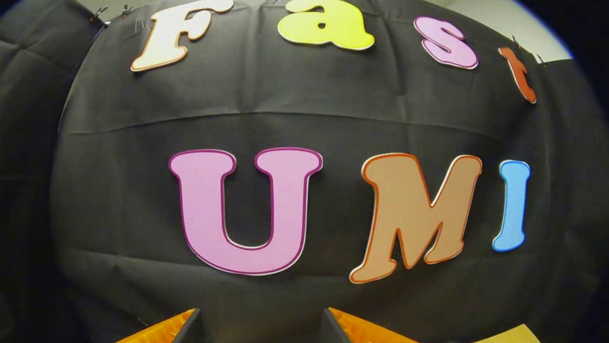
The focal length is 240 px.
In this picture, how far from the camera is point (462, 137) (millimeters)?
473 mm
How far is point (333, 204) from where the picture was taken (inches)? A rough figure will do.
18 in
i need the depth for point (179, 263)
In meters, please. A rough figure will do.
0.44 m
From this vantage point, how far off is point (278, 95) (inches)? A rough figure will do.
18 in
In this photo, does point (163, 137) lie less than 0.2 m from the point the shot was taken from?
no
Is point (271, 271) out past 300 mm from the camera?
yes
